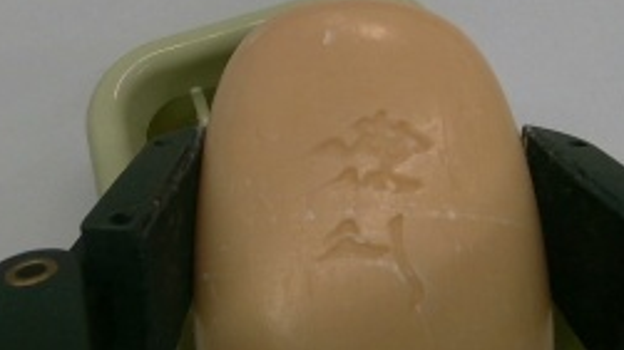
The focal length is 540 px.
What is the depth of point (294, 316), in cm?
7.1
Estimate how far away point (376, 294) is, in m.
0.071
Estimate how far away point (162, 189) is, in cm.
7.6
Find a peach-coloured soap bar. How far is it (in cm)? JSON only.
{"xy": [374, 304], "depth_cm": 7.1}
